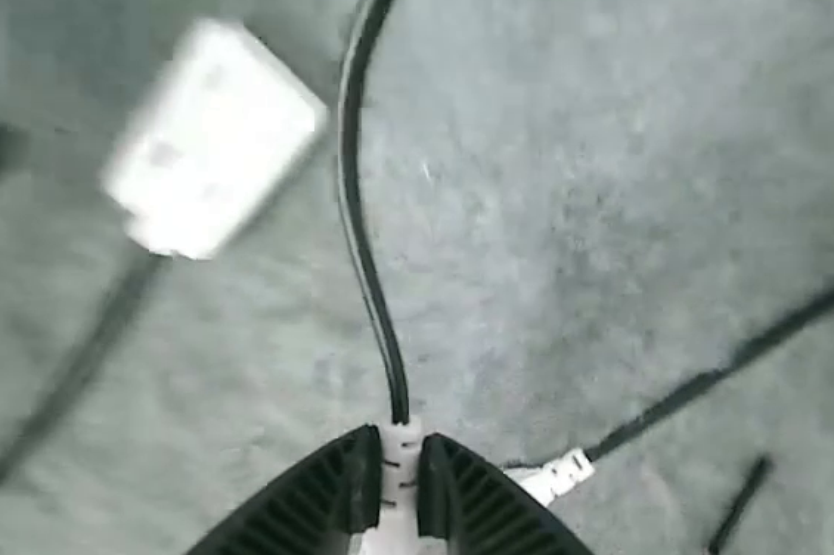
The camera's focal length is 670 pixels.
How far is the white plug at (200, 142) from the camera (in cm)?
18.7
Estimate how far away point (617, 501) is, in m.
0.234
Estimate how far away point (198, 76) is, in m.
0.173
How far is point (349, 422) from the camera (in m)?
0.222
